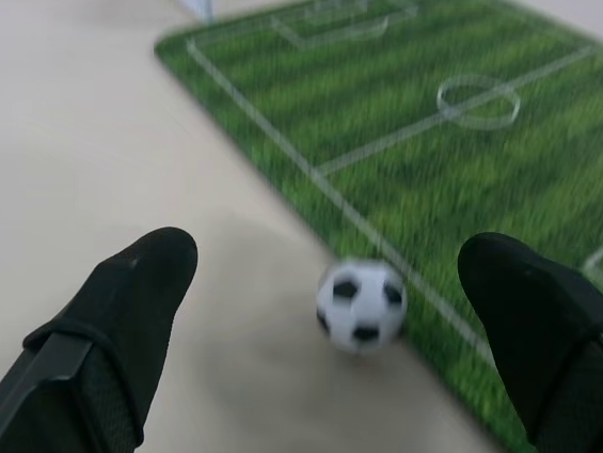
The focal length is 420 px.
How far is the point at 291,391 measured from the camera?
0.096 m

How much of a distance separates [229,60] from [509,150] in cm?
11.9

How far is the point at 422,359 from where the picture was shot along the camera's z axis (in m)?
0.102

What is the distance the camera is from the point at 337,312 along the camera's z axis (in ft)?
0.337

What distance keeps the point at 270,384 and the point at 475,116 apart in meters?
0.129

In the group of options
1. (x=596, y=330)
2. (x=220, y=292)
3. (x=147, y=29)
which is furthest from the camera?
(x=147, y=29)

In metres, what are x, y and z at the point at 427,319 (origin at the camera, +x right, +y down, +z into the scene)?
(0.033, 0.024, 0.109)

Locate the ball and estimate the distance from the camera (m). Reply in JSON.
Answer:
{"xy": [362, 305], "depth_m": 0.102}

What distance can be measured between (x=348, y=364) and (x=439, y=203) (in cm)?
6.2

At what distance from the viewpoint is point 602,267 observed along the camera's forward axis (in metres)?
0.122

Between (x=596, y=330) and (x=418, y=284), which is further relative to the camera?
(x=418, y=284)

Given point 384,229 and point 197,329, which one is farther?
point 384,229

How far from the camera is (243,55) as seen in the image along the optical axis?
0.606ft

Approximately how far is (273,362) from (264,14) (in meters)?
0.178

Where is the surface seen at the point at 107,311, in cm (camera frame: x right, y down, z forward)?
(-3.0, 1.3, 6.5)

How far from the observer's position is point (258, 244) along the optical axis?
122mm

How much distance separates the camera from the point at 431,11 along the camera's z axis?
0.728 feet

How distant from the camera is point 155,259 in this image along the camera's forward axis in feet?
0.270
